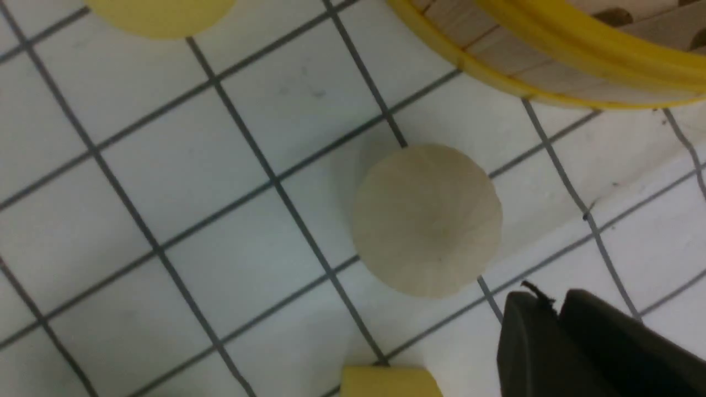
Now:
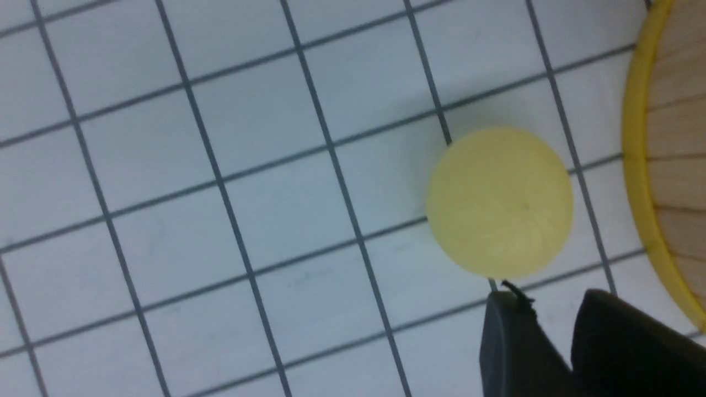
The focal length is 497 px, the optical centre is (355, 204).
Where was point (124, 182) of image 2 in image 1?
out of view
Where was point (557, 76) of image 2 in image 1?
out of view
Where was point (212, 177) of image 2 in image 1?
out of view
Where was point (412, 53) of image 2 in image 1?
out of view
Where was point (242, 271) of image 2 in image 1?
out of view
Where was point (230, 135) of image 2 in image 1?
out of view
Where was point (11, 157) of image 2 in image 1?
out of view
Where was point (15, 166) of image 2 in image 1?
out of view
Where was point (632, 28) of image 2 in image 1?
out of view
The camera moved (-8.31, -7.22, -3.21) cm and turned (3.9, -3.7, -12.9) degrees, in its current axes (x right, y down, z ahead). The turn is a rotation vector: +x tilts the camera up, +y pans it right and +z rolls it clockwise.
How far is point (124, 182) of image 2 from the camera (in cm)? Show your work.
Same point in image 1: out of view, so can't triangulate
Depth by eye: about 21.2 cm
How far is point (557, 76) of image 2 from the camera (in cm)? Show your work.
Same point in image 1: out of view, so can't triangulate
Depth by eye: about 21.4 cm
